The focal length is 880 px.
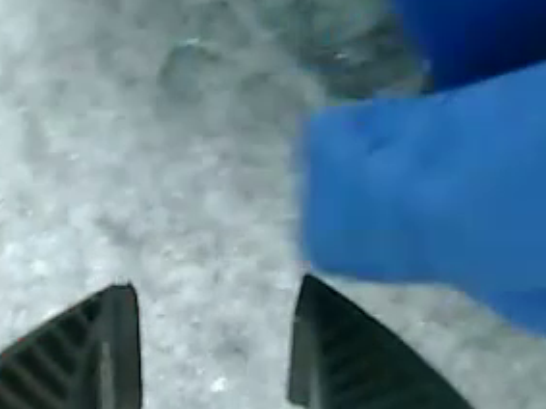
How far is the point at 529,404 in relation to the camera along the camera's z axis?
0.17m

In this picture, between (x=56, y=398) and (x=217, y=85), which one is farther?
(x=217, y=85)

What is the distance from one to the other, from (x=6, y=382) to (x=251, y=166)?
6.2 cm

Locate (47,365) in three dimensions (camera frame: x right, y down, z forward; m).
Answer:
(-0.028, 0.020, 0.108)

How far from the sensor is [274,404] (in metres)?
0.16

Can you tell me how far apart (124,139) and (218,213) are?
0.02 meters

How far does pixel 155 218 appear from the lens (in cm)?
15.2

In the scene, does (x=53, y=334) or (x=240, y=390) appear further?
(x=240, y=390)

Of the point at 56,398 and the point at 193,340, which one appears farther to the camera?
the point at 193,340

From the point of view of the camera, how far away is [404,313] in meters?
0.16

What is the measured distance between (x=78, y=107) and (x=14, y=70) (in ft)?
0.04

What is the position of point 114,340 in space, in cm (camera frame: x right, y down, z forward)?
(-2.1, 1.9, 11.9)

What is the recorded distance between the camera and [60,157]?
0.15m

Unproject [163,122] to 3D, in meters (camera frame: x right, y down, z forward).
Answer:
(-0.019, -0.014, 0.149)

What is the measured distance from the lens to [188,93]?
14.8 cm

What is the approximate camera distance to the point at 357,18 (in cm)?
14.7

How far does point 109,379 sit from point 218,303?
42 millimetres

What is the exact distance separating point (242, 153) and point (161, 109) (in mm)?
16

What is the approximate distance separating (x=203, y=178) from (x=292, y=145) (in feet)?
0.05

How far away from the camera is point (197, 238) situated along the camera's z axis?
6.05 inches

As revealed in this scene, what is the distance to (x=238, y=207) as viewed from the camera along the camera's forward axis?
0.15 m
